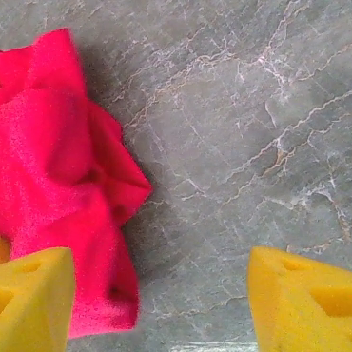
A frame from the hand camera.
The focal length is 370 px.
How far does the shirt seen at (31, 156) sit to either side of the jaws? 2.5in left
Along the tool's pointing axis, how far past the tip is the shirt seen at (31, 156)? 3.6in
